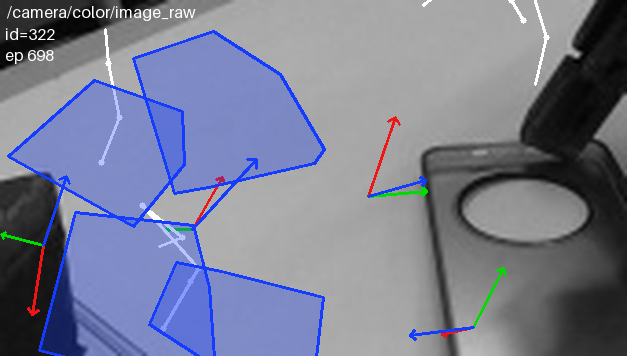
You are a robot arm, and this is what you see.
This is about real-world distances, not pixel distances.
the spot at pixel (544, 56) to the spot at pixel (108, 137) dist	24 cm
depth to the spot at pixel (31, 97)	47 cm
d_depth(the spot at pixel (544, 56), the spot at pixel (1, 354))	36 cm
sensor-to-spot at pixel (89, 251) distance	33 cm
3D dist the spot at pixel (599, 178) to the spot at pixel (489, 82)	11 cm
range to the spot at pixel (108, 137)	42 cm
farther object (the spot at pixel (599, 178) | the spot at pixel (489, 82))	the spot at pixel (489, 82)
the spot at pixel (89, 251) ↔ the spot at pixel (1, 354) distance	26 cm
